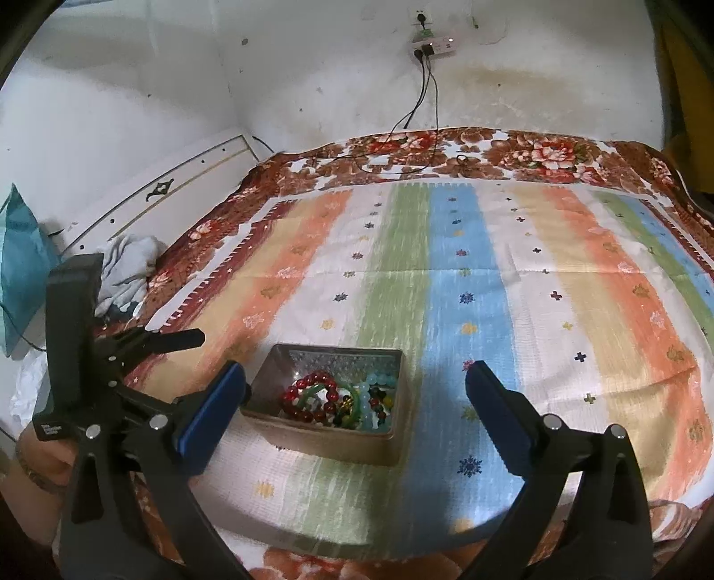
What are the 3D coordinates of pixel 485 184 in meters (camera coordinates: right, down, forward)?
(0.357, -0.290, 0.663)

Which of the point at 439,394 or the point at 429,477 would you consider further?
the point at 439,394

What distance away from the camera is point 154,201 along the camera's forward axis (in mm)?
769

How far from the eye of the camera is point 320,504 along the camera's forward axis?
0.196 metres

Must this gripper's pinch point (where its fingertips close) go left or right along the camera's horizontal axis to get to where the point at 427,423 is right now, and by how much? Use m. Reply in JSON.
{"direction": "right", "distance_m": 0.070}

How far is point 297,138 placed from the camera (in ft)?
3.866

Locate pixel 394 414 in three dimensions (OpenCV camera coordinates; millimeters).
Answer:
(29, 97, 195)

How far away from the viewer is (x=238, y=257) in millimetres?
614

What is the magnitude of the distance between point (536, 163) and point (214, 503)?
114.1 centimetres

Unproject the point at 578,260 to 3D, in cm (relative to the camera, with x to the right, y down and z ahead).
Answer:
(39.1, -5.0, 36.7)

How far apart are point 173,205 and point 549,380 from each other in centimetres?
117.1

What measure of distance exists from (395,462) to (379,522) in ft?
0.204

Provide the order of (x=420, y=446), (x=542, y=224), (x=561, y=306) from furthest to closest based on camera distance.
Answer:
(x=542, y=224) → (x=561, y=306) → (x=420, y=446)

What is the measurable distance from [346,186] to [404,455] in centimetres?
76.5

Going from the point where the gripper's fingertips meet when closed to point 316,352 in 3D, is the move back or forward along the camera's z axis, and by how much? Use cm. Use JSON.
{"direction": "forward", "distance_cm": 15.1}

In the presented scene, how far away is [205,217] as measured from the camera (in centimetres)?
88.9

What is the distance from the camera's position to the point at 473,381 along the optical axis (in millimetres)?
105

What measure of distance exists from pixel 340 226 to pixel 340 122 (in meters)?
0.760

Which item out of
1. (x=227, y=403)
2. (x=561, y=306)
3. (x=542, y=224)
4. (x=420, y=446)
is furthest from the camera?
(x=542, y=224)

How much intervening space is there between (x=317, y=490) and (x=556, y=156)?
1.094 meters

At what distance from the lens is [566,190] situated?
57.4 cm

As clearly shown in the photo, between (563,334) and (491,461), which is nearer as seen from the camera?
(491,461)

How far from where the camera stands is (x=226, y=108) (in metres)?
1.053

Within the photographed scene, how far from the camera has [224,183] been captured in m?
1.054

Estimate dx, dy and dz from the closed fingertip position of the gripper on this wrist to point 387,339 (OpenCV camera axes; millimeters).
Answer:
(37, 28, 218)

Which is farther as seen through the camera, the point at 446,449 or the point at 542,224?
the point at 542,224

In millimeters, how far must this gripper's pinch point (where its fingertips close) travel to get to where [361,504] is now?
169
